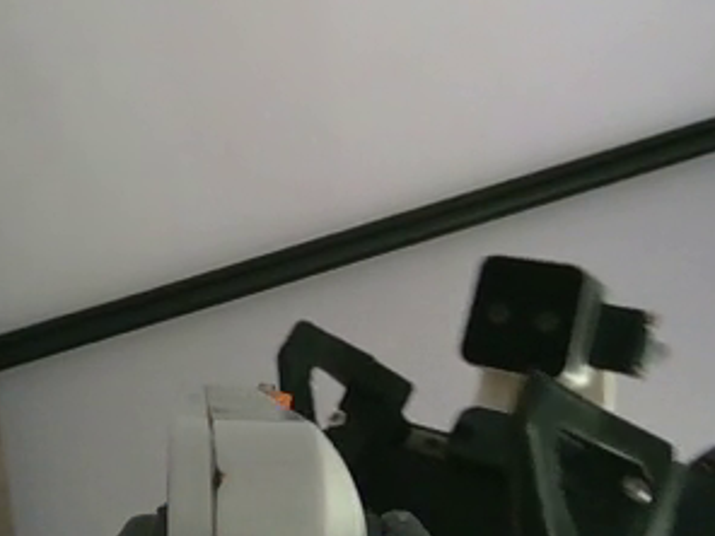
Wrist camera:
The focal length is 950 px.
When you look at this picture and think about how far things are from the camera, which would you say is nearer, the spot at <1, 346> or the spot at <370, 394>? spot at <370, 394>
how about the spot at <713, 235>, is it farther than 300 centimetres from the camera No.
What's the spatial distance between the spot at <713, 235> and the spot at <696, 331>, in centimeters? 11.9
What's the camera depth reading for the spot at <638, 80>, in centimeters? 98.8
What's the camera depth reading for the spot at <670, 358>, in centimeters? 98.8
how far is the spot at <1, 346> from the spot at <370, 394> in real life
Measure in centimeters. 77.5
